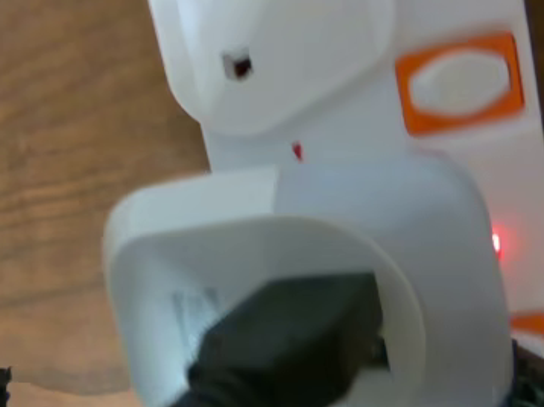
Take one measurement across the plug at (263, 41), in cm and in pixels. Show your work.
Actual size ≈ 4.6 cm
Endpoints: (158, 41), (389, 41)
Size in pixels = 389 - 158 = 231 px
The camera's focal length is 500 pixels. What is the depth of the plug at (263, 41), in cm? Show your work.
Distance from the camera = focal length * actual size / size in pixels = 500 * 4.6 / 231 = 10.0 cm
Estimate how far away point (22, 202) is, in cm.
17.1
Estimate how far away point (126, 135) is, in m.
0.148
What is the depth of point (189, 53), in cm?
10.1
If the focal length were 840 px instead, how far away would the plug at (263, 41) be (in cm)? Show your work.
Distance from the camera = focal length * actual size / size in pixels = 840 * 4.6 / 231 = 16.7 cm
